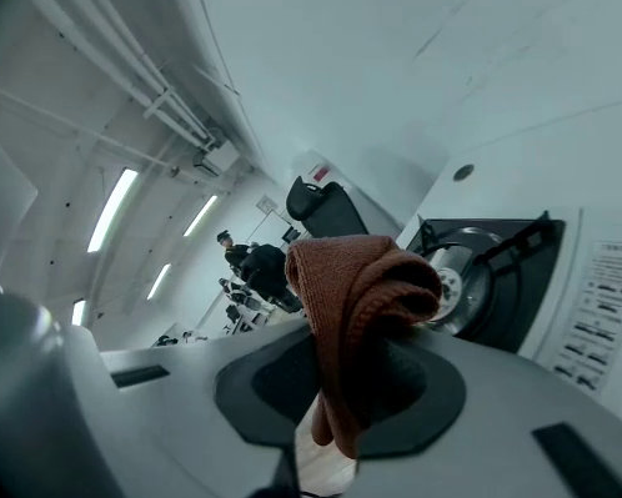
* **distance camera to pixel (470, 177):** 34.2 cm
* **estimated depth of pixel (260, 260):** 195.9 cm
* **pixel (491, 94) depth estimate:** 21.4 cm
* **pixel (295, 58) camera depth:** 55.4 cm
* **closest to lens, pixel (497, 161) or pixel (239, 85):** pixel (497, 161)
